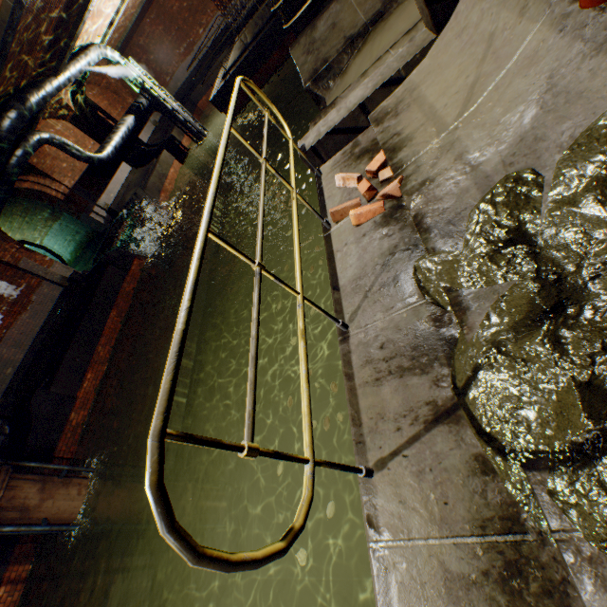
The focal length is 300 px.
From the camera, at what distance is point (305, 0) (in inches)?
374

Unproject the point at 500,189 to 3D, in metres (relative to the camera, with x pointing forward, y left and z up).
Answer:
(1.72, -1.12, 0.65)

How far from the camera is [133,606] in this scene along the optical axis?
26.3 feet

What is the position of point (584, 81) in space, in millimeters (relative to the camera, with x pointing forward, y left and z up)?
(1590, -1473, 1165)

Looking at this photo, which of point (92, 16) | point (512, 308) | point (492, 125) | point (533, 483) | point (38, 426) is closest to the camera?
point (533, 483)

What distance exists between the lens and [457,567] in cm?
133

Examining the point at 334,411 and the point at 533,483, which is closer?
the point at 533,483

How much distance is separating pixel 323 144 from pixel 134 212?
13.5 metres

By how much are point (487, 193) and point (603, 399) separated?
1.26m

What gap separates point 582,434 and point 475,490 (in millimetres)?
548

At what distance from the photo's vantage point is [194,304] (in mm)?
14156

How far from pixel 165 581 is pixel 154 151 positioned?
21061 millimetres

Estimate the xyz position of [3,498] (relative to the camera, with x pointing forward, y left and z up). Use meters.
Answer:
(5.81, 5.75, -3.73)

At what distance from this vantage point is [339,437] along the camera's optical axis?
799 cm

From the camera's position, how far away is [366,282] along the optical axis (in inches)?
96.3

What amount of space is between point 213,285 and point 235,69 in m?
9.58

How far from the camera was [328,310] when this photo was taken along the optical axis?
10.4 m

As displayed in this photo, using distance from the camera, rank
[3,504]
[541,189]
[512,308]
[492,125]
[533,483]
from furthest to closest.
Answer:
[3,504]
[492,125]
[541,189]
[512,308]
[533,483]

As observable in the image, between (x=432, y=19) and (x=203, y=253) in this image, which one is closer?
(x=203, y=253)

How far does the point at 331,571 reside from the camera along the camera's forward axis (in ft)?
21.6

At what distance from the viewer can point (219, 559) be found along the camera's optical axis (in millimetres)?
907

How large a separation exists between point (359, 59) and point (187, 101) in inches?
846

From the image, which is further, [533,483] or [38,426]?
[38,426]
